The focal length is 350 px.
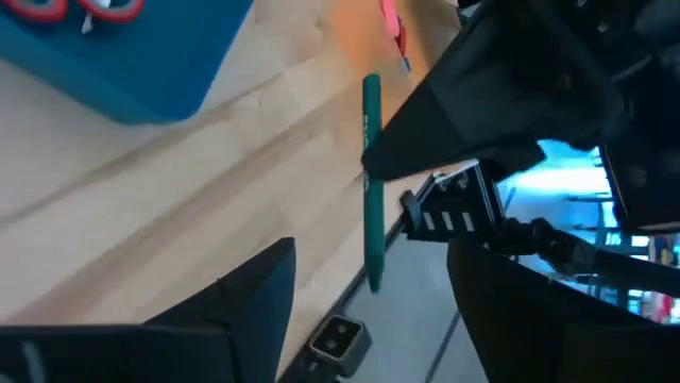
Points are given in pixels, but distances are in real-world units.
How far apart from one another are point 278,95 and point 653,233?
0.306m

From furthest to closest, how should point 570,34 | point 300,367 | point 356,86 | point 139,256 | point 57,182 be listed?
point 356,86, point 300,367, point 139,256, point 57,182, point 570,34

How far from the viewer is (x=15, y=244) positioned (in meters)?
0.201

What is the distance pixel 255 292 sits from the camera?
0.230 feet

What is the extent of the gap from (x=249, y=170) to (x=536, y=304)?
287 mm

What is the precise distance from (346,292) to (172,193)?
0.237m

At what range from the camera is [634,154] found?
0.134m

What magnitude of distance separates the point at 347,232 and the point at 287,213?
0.097m

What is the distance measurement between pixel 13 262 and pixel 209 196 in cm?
12.8

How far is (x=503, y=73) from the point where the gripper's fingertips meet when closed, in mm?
78

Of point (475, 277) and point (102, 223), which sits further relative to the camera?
point (102, 223)

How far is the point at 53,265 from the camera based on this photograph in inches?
8.40

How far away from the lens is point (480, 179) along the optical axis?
637mm

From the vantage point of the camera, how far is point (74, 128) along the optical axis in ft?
0.732

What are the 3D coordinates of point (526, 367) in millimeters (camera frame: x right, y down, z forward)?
(38, 35, 70)

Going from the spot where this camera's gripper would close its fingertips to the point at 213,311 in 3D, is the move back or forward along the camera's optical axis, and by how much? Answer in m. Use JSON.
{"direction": "back", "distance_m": 0.048}

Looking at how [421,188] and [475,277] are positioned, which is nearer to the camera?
[475,277]

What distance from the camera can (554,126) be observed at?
0.409 ft

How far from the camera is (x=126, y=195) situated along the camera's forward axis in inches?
9.63

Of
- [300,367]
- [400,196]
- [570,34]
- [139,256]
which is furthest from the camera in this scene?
[400,196]

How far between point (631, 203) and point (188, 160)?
281mm

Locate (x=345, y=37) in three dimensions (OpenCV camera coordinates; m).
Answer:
(0.004, -0.191, 0.417)

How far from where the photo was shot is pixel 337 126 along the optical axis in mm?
409

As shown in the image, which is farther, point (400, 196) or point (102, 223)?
point (400, 196)

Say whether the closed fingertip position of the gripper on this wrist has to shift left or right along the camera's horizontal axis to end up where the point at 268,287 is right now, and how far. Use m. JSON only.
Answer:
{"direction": "left", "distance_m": 0.027}

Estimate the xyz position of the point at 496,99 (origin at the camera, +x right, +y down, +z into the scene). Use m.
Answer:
(0.055, -0.034, 0.123)

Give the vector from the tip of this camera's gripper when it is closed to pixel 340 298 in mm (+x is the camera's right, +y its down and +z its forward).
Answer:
(-13, 105, 300)
